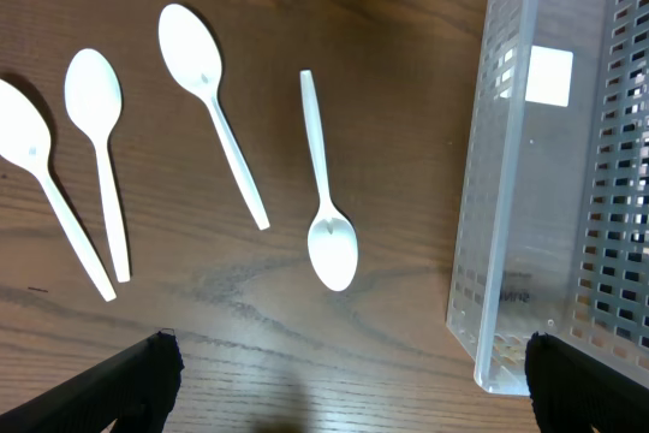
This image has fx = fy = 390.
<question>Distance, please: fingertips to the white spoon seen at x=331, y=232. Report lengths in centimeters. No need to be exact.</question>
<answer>21 centimeters</answer>
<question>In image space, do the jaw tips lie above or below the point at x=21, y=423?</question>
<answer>above</answer>
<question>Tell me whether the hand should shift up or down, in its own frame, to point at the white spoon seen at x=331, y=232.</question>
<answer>down</answer>
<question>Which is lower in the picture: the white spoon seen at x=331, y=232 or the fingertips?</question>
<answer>the fingertips</answer>
